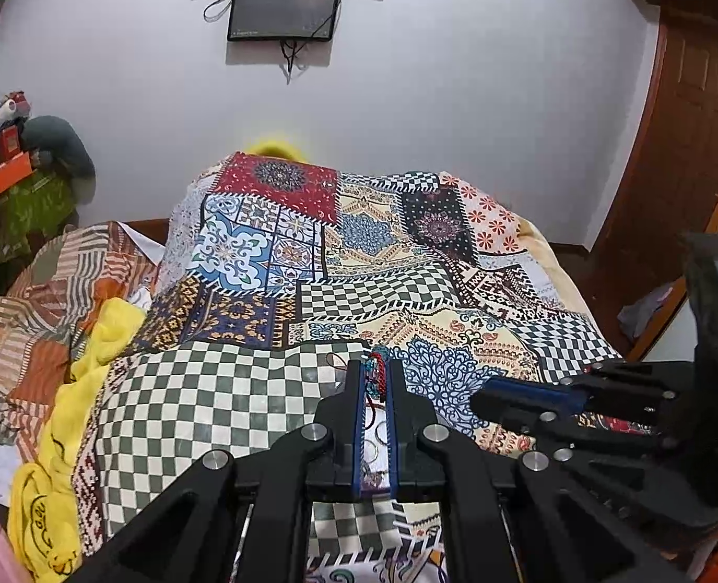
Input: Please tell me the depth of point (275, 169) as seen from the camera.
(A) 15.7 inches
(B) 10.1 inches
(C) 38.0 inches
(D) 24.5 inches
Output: D
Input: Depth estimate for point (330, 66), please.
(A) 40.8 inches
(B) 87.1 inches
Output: A
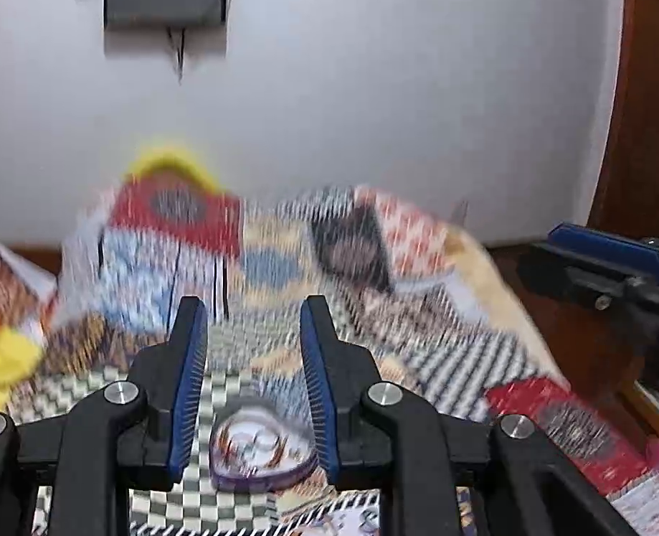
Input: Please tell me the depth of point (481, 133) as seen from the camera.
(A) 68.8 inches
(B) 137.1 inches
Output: A
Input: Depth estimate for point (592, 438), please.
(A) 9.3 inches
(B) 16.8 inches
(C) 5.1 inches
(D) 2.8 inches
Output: B
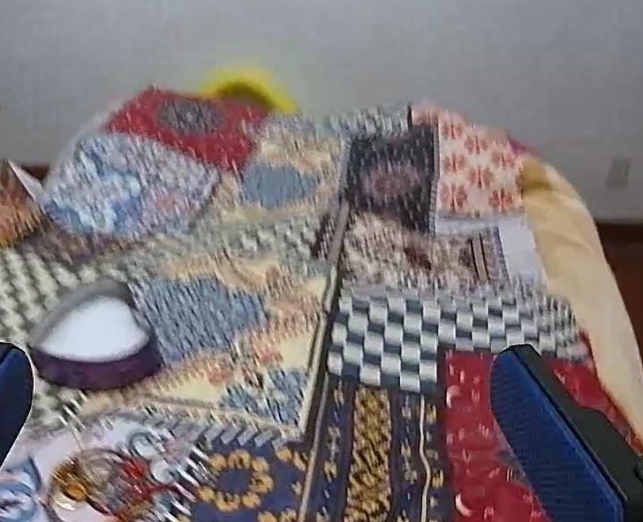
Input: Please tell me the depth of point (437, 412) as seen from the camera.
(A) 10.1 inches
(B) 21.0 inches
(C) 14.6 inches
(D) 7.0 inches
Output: C
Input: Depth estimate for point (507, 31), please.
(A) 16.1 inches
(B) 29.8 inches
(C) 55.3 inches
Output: C
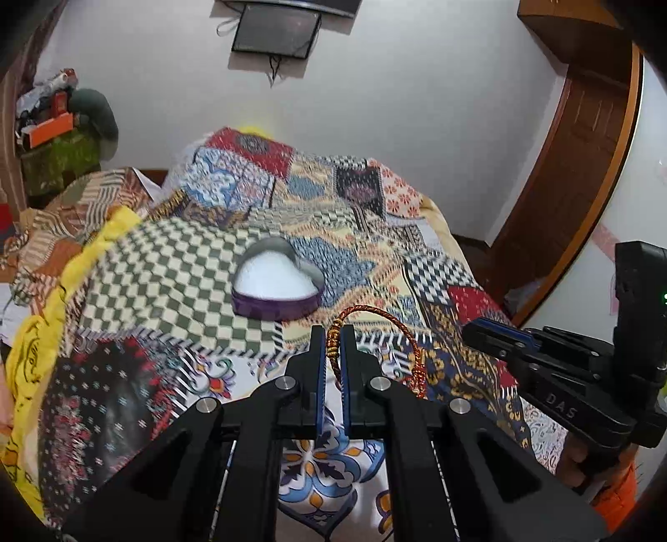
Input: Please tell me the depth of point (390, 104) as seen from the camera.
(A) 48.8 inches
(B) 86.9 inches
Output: A
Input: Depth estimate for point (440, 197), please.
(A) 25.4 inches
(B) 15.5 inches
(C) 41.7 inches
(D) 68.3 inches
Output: D
